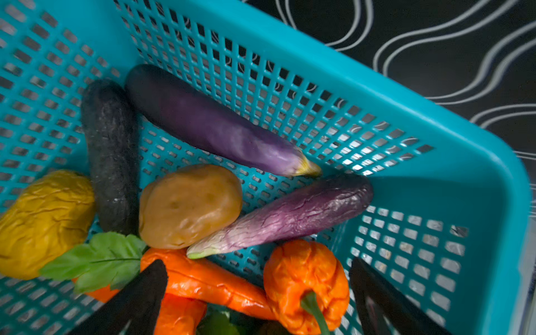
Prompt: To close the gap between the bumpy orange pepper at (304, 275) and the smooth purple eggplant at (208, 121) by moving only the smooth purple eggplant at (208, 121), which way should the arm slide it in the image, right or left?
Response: right

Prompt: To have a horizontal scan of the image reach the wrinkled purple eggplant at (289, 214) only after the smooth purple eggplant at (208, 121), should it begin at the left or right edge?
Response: left

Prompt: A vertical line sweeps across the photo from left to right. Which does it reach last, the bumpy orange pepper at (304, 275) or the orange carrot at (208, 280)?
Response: the bumpy orange pepper

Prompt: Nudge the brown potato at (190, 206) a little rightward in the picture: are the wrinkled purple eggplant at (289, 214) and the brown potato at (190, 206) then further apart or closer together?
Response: closer together

